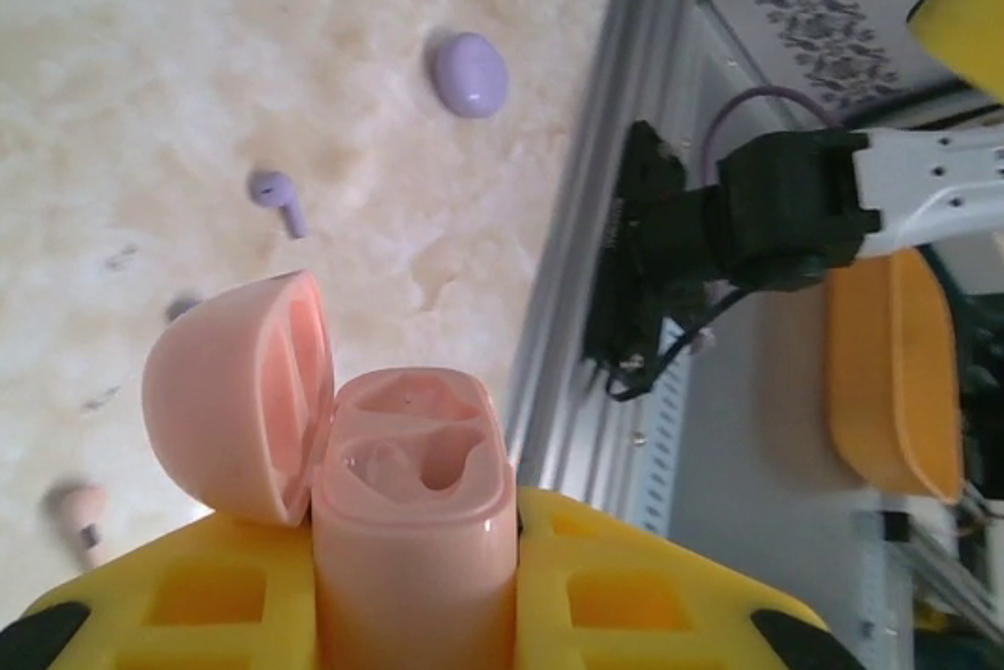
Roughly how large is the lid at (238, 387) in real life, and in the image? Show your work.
Actual size ≈ 2.4 cm
Edge pixels: (238, 288), (238, 517)
Size in the image = 517 − 288 = 229 px
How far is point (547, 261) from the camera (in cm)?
45.6
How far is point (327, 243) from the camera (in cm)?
34.8
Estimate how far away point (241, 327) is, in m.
0.073
